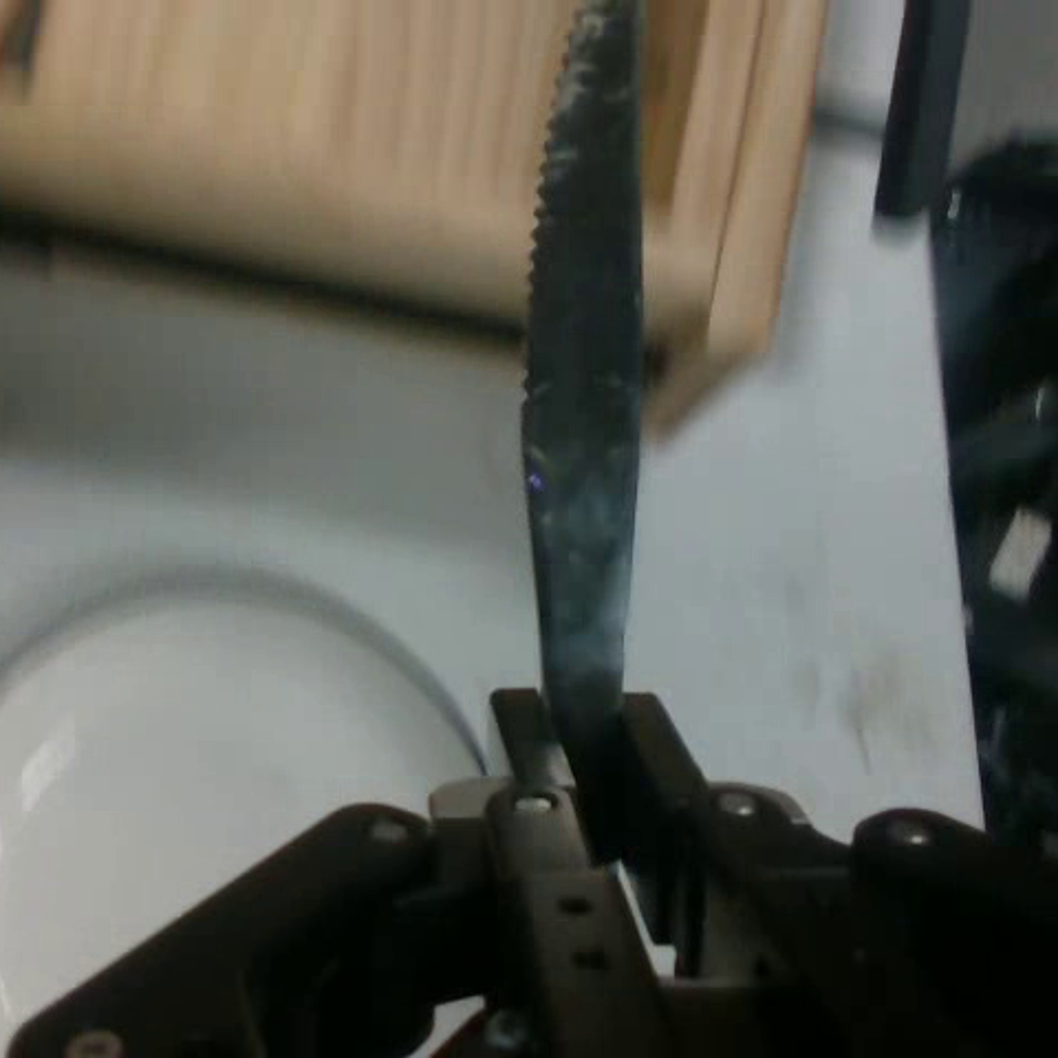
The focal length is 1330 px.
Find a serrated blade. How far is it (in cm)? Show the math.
Position in the image: (591, 395)
Endpoints: (521, 424), (640, 430)
Span in the image = √((640 − 521)² + (430 − 424)²) = 119 px
Physical span ≈ 1.5 cm
Depth = focal length × physical span ÷ span in the image = 1330 × 1.5 ÷ 119 = 16.8 cm
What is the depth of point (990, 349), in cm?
80.9
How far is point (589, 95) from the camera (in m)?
0.169
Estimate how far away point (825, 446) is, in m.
0.451
